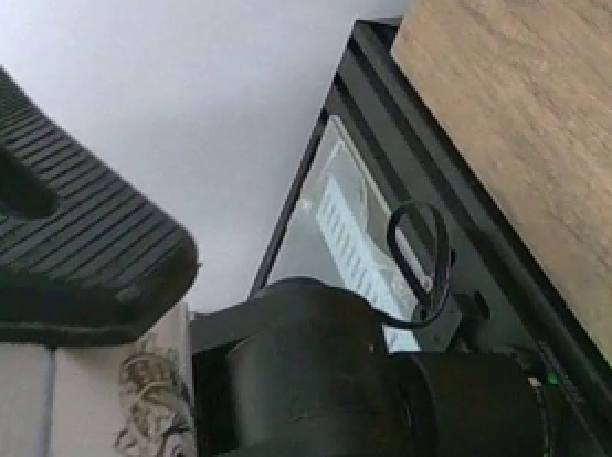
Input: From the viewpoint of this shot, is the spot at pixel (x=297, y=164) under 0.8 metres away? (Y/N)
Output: Y
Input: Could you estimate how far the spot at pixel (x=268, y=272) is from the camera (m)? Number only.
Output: 0.699
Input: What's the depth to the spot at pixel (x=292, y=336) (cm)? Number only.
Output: 30.7
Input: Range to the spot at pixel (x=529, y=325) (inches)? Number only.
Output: 14.8
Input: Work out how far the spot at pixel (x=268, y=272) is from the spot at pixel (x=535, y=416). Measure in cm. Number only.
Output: 37.8
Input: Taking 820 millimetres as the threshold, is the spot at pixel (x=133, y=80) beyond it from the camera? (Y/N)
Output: N
